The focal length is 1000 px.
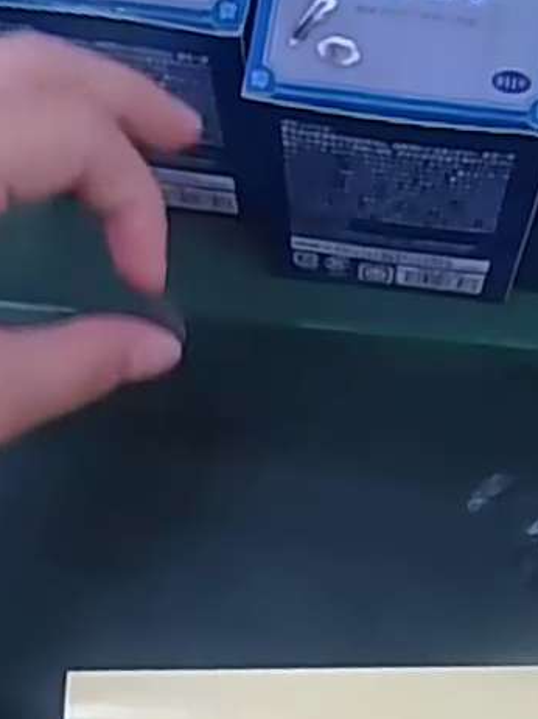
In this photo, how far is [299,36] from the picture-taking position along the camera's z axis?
0.268 m

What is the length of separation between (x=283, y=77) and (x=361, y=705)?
186mm

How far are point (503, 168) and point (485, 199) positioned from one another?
0.050 ft

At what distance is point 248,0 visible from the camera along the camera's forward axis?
0.275 metres

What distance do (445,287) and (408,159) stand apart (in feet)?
0.220

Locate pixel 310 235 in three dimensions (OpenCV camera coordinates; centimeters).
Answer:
(1.3, -3.8, 32.5)

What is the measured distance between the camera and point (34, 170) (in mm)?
186

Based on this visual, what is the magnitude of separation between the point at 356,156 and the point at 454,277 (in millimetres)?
69

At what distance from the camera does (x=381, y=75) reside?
0.265 meters

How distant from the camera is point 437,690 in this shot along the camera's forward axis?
0.308 meters

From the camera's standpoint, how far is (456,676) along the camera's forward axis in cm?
31.1

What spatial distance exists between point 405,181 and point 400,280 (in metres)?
0.055

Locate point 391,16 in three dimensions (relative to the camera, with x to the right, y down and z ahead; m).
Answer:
(0.032, -0.086, 0.268)

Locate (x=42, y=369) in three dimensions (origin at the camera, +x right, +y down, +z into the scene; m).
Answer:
(-0.043, 0.002, 0.198)

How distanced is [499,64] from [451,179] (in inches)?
1.25

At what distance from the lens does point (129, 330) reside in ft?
0.705

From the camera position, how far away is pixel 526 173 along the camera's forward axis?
273 mm

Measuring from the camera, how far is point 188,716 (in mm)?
297
